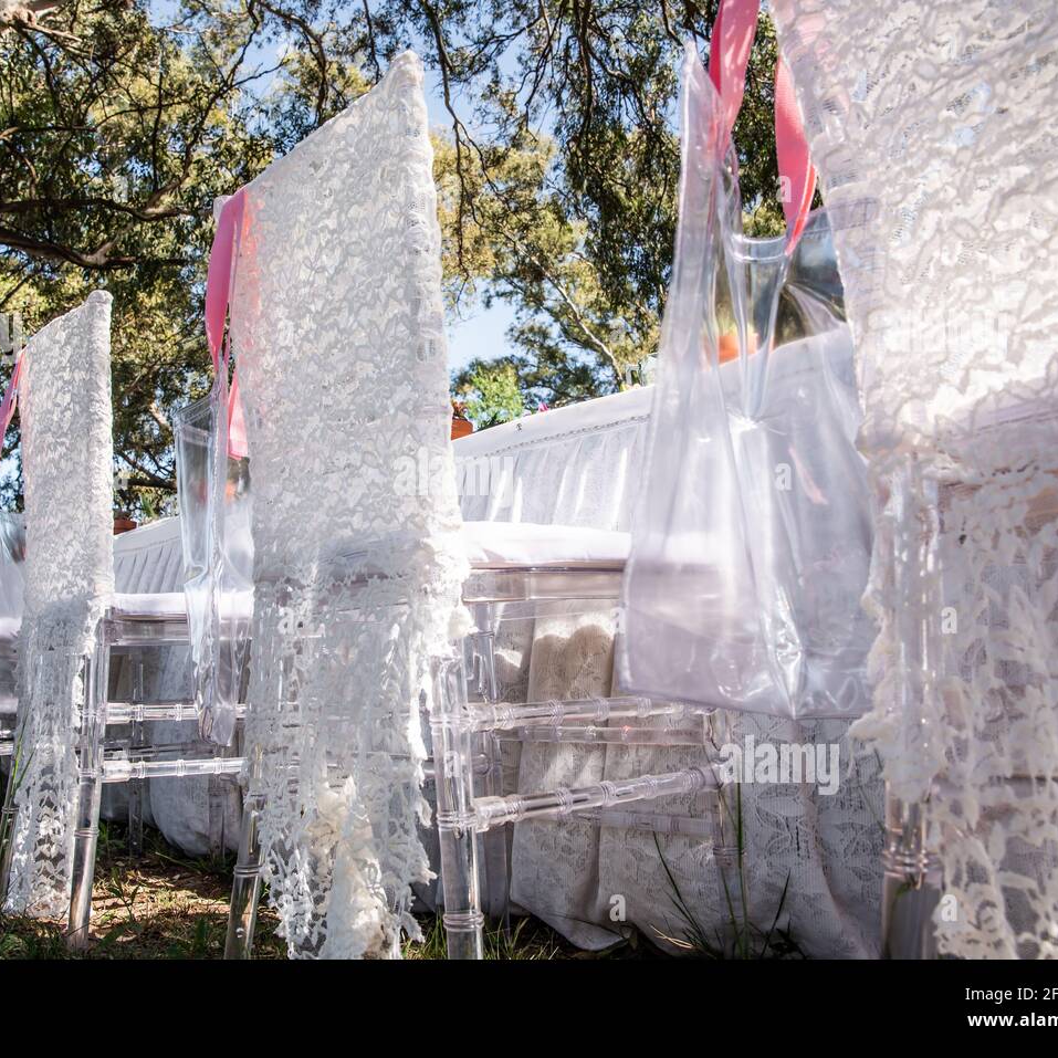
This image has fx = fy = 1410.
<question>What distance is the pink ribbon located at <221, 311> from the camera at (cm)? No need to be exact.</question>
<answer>159 centimetres.</answer>
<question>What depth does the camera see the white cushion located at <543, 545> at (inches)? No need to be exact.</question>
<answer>54 inches.</answer>
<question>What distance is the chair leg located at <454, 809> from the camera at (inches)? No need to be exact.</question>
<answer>48 inches.</answer>
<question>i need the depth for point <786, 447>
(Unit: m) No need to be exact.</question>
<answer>1.25 metres.</answer>
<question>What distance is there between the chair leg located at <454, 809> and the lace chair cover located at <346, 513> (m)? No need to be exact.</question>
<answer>0.28 metres.</answer>
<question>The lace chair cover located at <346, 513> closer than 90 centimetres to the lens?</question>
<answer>No.</answer>
